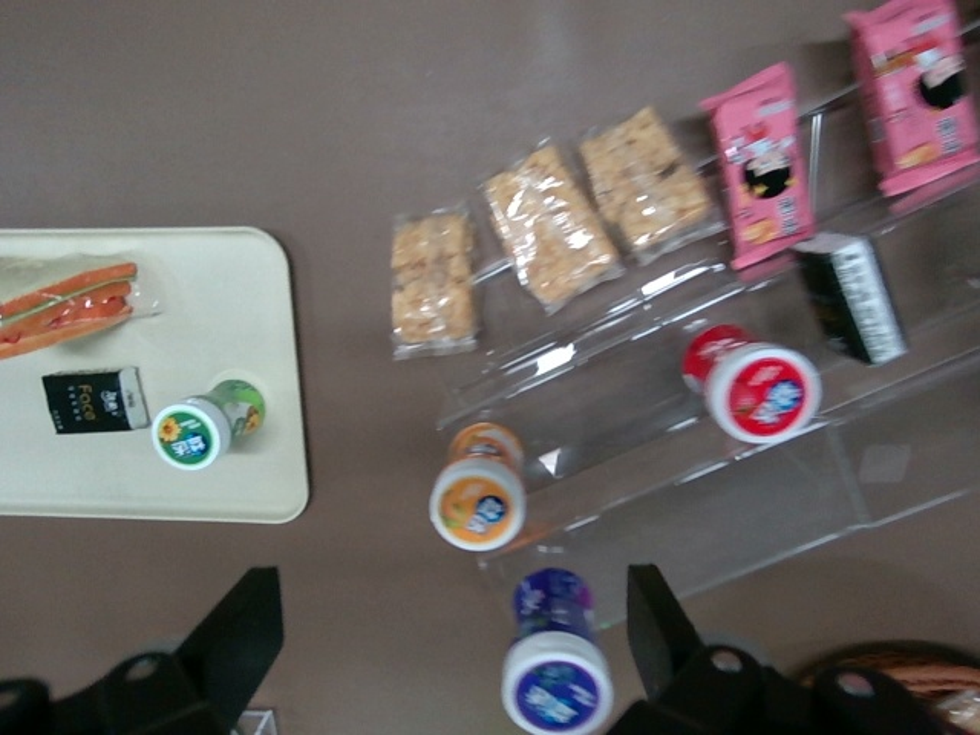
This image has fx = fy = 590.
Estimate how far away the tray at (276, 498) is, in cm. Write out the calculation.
True size ~ 27.0 cm
Edges: (154, 228), (154, 518)
Size in pixels = 518 - 228 = 290 px
Depth = focal length * true size / size in pixels = 590 * 27.0 / 290 = 54.9 cm
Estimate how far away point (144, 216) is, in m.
0.492
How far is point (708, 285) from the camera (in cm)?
46.9
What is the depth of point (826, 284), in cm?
34.1
